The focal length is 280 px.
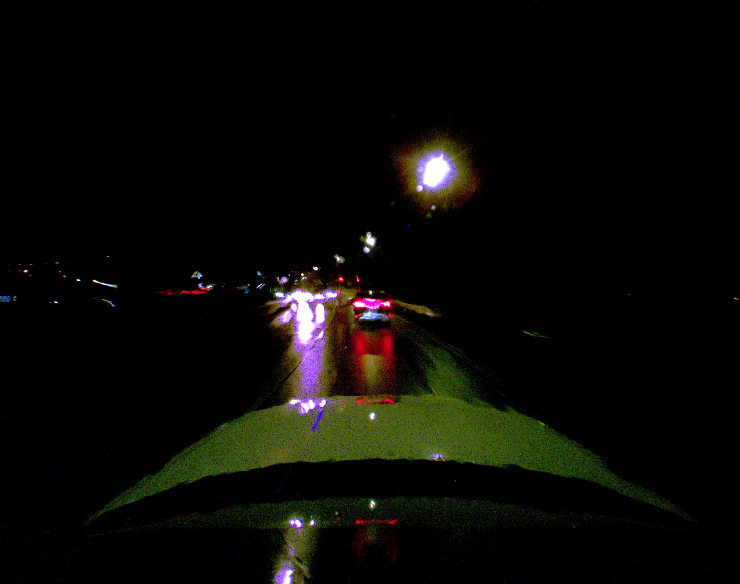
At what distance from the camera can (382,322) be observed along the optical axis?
11.5 m

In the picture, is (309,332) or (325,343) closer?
(325,343)

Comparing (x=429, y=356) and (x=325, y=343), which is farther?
(x=325, y=343)

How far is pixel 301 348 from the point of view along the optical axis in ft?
25.1

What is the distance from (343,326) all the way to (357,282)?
19335mm

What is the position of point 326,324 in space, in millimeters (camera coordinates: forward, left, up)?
(13220, 2338, -1610)

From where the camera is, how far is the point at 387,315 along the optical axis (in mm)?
11621

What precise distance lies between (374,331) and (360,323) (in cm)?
72

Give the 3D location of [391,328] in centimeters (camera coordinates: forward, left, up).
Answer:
(1158, -69, -156)

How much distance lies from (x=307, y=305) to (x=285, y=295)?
3005 millimetres

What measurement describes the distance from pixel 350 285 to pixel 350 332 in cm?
2055

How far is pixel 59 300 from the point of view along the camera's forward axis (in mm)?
11386

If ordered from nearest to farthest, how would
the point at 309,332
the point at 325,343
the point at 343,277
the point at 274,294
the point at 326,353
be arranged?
the point at 326,353 < the point at 325,343 < the point at 309,332 < the point at 343,277 < the point at 274,294

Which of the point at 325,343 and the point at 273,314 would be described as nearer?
the point at 325,343

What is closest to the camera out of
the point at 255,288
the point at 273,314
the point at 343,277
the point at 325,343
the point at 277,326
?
the point at 325,343

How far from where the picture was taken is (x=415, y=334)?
9728 millimetres

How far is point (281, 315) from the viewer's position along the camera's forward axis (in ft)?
64.3

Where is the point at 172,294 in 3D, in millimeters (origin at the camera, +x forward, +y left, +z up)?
(24608, 18010, -399)

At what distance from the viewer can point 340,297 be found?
30312mm

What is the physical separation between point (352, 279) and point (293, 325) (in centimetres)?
1813

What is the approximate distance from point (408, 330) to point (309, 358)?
510 centimetres

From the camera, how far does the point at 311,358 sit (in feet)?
21.7

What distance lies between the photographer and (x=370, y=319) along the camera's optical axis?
11.5 meters
